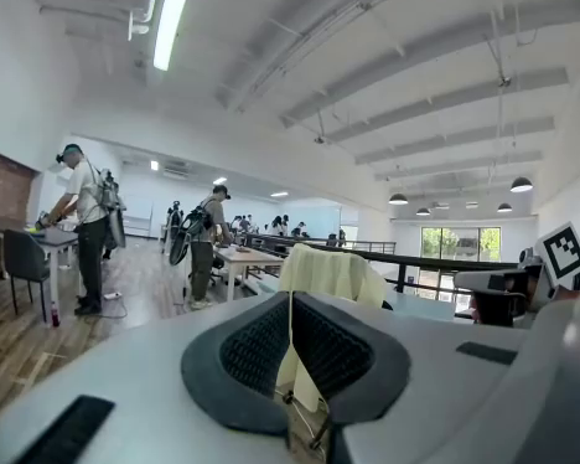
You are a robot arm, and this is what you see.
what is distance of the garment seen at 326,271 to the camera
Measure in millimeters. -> 624 mm.
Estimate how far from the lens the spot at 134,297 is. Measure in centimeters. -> 216.6 cm from the camera.
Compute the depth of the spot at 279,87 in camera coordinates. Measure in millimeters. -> Looks like 2730 mm.
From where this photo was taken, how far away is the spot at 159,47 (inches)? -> That's 44.3 in.
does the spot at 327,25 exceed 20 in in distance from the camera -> Yes.
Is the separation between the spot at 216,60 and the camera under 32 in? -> No.
